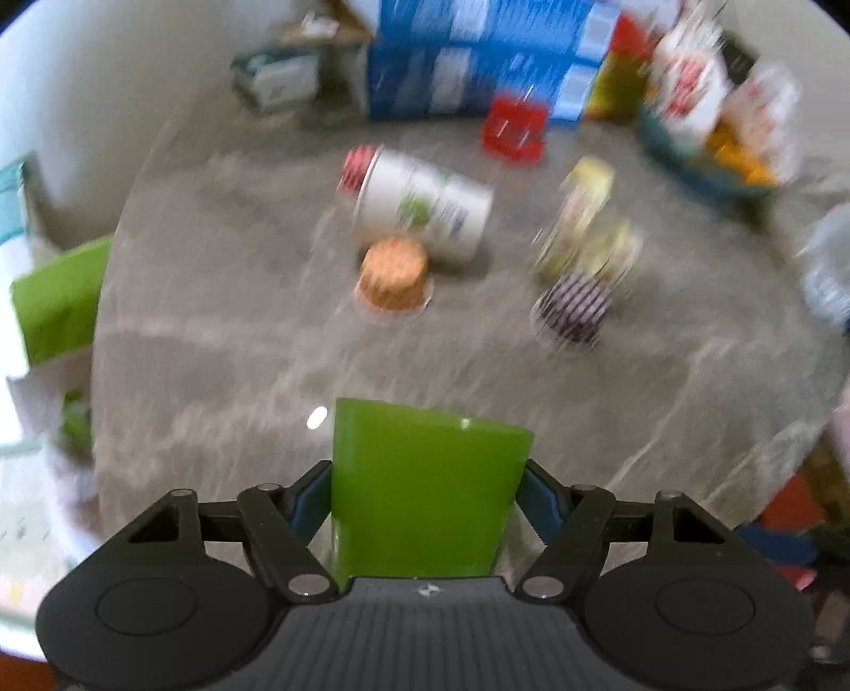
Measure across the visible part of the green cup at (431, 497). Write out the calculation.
True size ≈ 5.7 cm
Edges: (331, 491), (513, 502)
Apparent size = √((513 − 331)² + (502 − 491)²) = 182 px
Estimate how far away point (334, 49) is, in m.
0.390
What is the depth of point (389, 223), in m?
0.223
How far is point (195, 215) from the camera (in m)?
0.278
